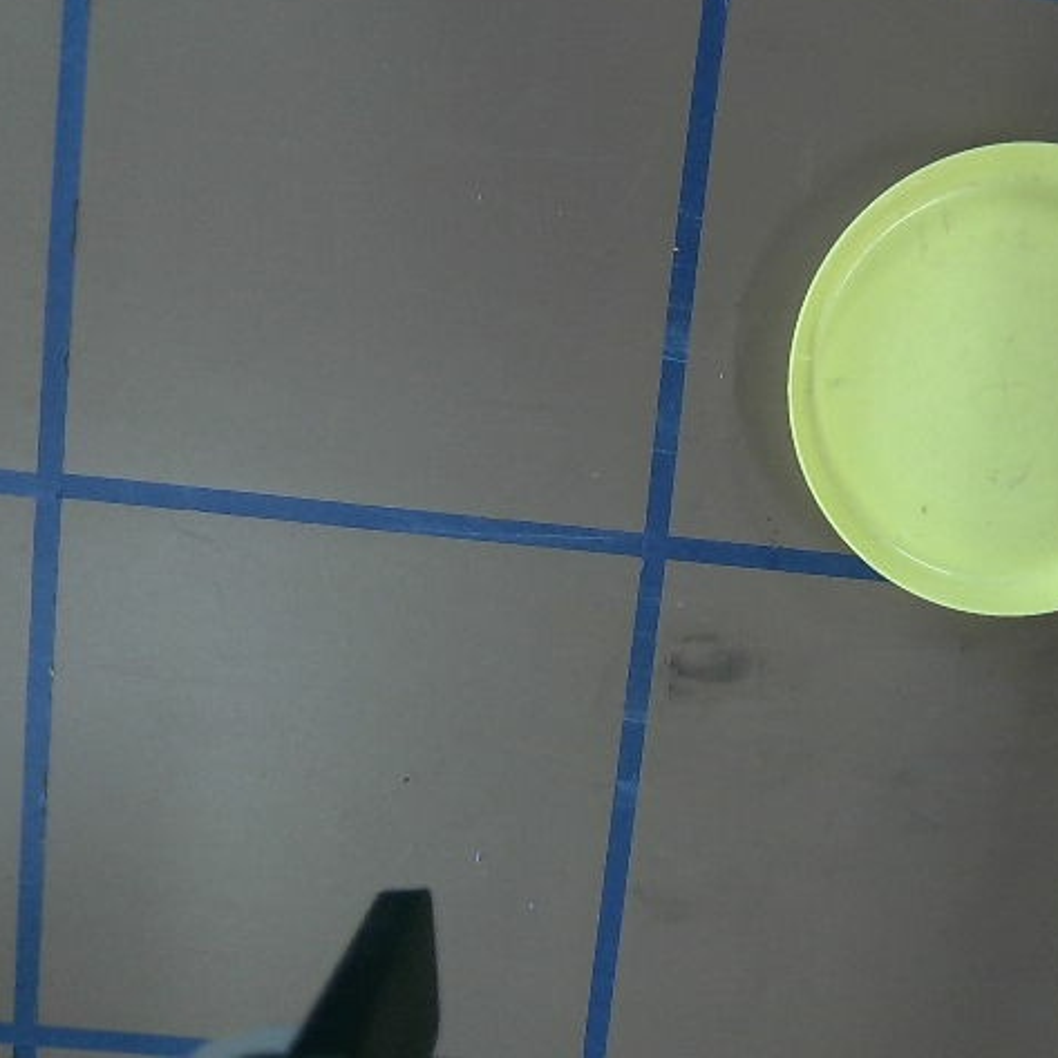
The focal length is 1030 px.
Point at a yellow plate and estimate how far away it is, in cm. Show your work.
Position in the image: (1021, 354)
Edge pixels: (1018, 144), (1018, 613)
Span in the image = 613 - 144 = 469 px
True span ~ 18.4 cm
Depth = focal length * true span / span in the image = 1030 * 18.4 / 469 = 40.4 cm
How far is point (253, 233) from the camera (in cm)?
40.2
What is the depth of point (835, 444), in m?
0.418
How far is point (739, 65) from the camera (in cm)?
40.3
